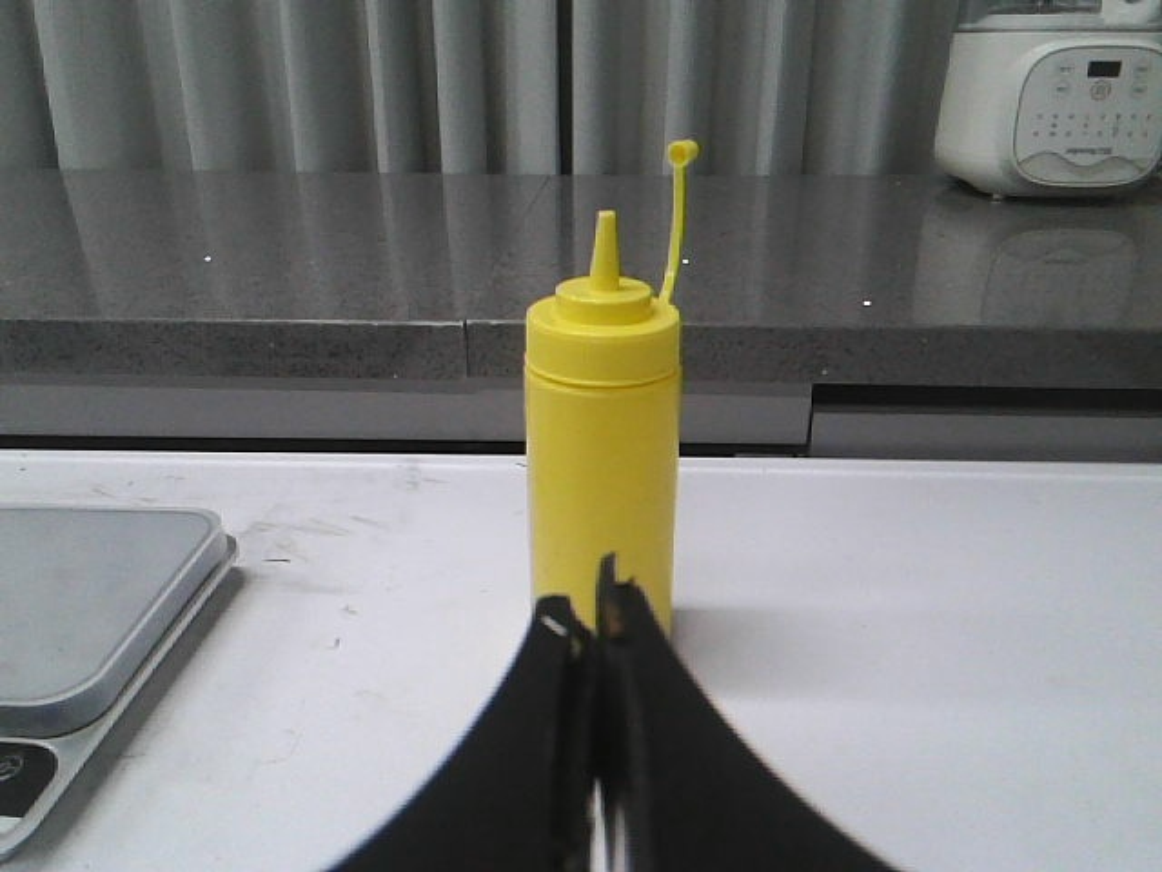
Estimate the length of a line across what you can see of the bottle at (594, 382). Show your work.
Real size ≈ 6.0 cm
Edge pixels: (526, 379), (682, 388)
Size in pixels = √((682 - 526)² + (388 - 379)²) = 156 px
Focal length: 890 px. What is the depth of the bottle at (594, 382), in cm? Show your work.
Distance = focal length × real size / size in pixels = 890 × 6.0 / 156 = 34.2 cm
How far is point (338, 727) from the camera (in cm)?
36.8
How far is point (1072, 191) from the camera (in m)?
0.896
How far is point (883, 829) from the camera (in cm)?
32.1
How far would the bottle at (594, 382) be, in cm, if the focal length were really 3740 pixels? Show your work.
Distance = focal length × real size / size in pixels = 3740 × 6.0 / 156 = 143.8 cm
